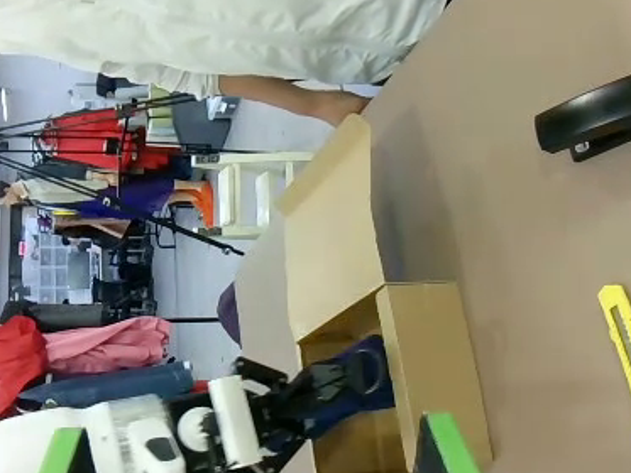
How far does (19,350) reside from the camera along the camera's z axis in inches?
78.85

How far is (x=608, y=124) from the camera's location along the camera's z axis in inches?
15.06

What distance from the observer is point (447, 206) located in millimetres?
618

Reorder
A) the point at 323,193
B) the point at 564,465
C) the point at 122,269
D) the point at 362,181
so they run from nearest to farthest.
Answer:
the point at 564,465 < the point at 362,181 < the point at 323,193 < the point at 122,269

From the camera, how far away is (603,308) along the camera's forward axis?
0.425 m

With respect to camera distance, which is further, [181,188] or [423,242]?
[181,188]

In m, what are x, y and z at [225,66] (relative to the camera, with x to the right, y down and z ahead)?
(-0.110, -0.214, 0.743)

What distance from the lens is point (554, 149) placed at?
427 mm

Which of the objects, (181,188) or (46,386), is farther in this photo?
(181,188)

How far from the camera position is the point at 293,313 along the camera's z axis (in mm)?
782

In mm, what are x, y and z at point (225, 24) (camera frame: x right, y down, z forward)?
(-99, -245, 670)

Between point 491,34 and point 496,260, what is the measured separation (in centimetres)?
21.1

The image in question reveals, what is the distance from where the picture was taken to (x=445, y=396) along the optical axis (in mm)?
548

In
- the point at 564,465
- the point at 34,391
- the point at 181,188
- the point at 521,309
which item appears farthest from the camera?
the point at 181,188

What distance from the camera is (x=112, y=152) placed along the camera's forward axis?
151.08 inches

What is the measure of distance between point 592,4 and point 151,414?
0.516m

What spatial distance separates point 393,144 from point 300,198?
0.480ft

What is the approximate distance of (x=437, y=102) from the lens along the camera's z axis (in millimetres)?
629

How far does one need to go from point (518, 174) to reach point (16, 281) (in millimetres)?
6105

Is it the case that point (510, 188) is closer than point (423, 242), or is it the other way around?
point (510, 188)

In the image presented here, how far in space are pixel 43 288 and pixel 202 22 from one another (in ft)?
19.192

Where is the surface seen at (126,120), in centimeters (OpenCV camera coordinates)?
(-124.7, -78.1, 388.3)

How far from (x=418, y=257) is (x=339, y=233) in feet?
0.302
